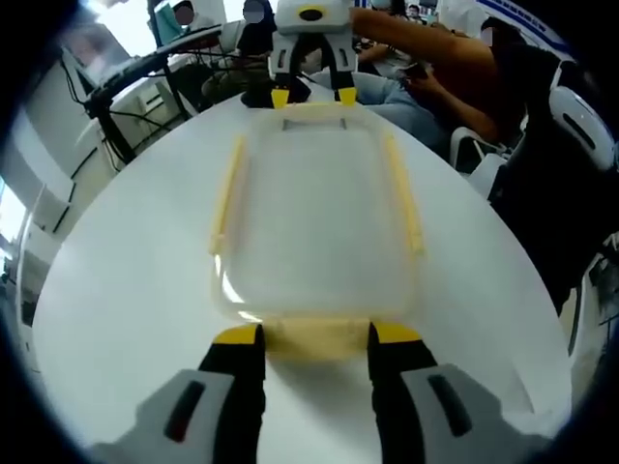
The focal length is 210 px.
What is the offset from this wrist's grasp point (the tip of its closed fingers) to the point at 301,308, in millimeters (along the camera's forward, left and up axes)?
(3, 5, -1)

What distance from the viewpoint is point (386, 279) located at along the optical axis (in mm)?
134

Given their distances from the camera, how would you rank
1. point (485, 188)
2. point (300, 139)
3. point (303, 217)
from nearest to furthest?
point (303, 217), point (300, 139), point (485, 188)

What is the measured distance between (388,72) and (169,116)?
2431 millimetres

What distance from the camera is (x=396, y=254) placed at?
14.2cm

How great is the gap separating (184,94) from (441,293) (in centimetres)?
181.6

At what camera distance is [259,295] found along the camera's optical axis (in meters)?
0.132

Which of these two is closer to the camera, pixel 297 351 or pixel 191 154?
pixel 297 351

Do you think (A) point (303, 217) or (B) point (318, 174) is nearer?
(A) point (303, 217)

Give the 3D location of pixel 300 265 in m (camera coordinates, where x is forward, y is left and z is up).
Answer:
(0.141, 0.009, -0.024)

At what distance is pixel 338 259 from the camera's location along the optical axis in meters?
0.143

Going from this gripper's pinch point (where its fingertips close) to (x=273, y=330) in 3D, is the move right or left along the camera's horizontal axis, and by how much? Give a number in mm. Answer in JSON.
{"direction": "left", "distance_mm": 21}

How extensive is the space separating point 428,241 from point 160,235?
24.3 cm

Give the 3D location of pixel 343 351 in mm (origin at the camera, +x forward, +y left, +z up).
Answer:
(103, -18, -71)

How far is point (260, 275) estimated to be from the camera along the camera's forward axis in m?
0.139

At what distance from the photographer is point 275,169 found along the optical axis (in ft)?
0.605

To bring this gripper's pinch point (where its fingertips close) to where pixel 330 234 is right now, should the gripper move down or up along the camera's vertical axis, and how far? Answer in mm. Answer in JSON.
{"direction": "up", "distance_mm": 48}

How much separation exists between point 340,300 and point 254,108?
0.269 metres

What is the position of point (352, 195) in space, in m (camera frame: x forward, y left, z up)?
(0.168, -0.033, 0.029)

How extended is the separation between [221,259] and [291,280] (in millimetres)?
57

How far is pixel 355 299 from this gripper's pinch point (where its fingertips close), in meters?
0.031

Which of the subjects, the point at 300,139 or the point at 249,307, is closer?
the point at 249,307

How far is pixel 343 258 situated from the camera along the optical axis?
0.469 ft

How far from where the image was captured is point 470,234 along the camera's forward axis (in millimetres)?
147

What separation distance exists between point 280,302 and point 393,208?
115mm

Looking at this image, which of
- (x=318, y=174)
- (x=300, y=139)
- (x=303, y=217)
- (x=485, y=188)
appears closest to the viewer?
(x=303, y=217)

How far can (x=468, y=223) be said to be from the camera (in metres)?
0.152
